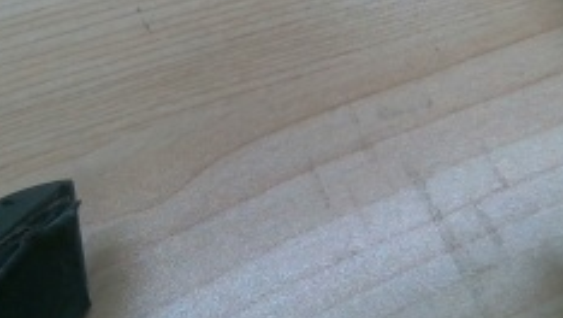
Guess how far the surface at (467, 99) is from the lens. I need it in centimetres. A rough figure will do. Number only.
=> 12
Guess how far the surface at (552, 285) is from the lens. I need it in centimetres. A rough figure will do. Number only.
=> 10
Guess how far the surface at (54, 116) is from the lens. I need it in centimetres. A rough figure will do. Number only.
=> 11
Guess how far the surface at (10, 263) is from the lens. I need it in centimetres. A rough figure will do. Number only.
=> 7
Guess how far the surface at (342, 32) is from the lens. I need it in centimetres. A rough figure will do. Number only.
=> 12
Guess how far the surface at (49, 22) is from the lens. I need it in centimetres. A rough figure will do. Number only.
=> 13
